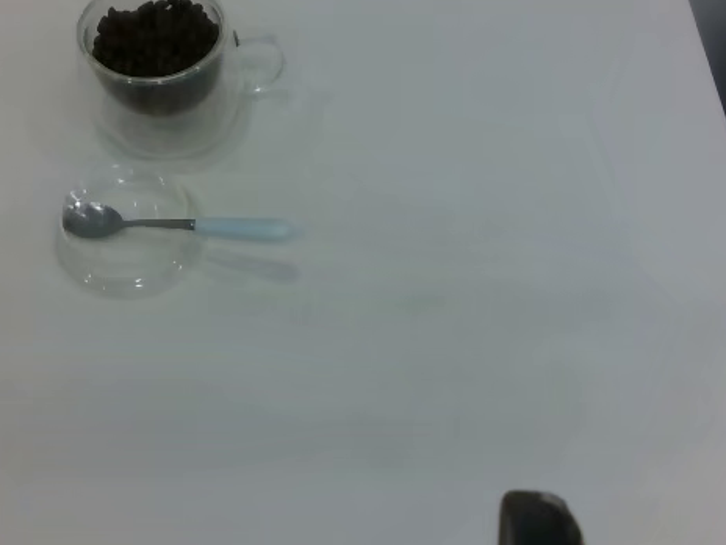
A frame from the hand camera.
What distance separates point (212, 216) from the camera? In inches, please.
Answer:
22.6 in.
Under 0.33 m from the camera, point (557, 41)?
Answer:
Nope.
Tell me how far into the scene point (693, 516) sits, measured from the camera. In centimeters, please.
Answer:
48.3 cm.
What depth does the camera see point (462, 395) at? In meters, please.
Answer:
0.514 m.
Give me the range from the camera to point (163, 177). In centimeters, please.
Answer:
58.9 cm.
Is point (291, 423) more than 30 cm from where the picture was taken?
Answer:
Yep.
